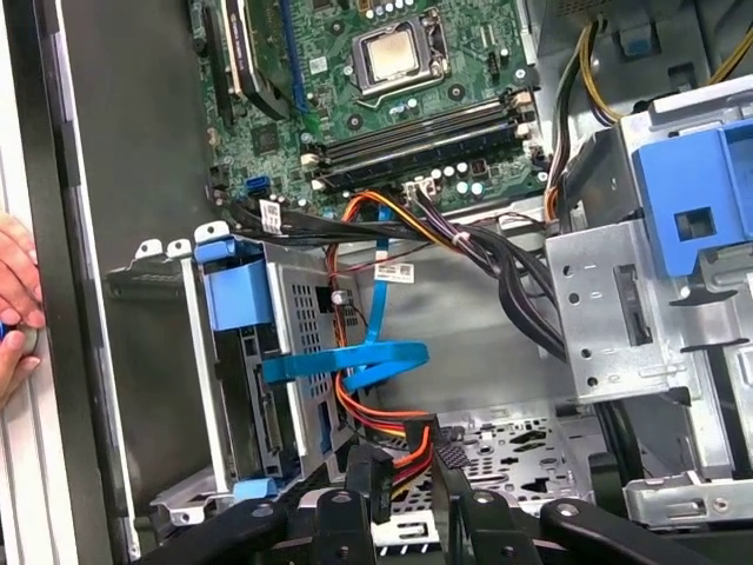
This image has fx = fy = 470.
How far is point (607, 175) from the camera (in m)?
0.196
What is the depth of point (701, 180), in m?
0.150
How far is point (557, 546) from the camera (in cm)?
10.6
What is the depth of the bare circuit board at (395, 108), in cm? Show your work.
Real span ≈ 25.0 cm
Edges: (206, 108), (532, 108)
Span in the image = 532 − 206 = 326 px
Depth = focal length × real span ÷ span in the image = 470 × 25.0 ÷ 326 = 36.0 cm
